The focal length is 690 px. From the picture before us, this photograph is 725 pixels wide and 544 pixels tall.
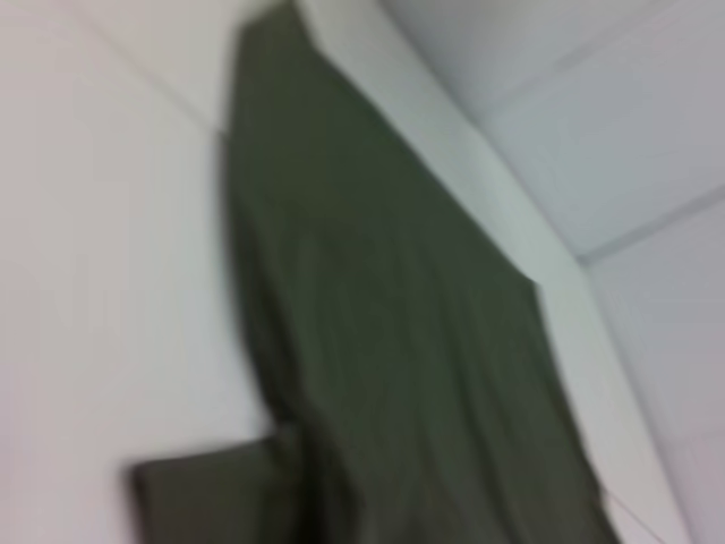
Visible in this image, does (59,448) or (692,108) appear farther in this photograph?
(692,108)

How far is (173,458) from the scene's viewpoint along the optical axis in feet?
0.84

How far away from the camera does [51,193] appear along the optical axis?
0.898ft

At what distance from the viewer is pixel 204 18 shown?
0.47 m

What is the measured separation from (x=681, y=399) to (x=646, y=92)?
1.569ft

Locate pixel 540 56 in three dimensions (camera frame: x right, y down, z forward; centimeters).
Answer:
(27.1, -32.1, 101.2)

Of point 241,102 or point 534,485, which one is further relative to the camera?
point 534,485

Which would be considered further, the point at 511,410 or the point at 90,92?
the point at 511,410

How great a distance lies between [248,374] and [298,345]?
0.134 ft

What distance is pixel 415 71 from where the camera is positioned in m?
0.93

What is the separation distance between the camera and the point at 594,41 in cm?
100.1

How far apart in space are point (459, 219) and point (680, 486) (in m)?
0.59

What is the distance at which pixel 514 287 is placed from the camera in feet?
2.62

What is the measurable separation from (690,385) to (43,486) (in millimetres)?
1078

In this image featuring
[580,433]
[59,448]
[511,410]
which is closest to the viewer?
[59,448]

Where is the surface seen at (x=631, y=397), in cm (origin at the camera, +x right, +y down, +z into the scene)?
(44.5, 19.4, 111.9)

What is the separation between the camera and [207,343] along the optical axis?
0.31m

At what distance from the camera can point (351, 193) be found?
1.717ft

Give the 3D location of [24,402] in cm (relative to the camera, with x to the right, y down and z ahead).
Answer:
(-10.3, 4.0, 21.8)

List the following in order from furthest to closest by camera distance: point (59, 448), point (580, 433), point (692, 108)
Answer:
point (692, 108)
point (580, 433)
point (59, 448)

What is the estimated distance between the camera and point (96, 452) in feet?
0.76

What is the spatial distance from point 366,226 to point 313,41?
193 millimetres

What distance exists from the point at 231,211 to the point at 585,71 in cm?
82.3
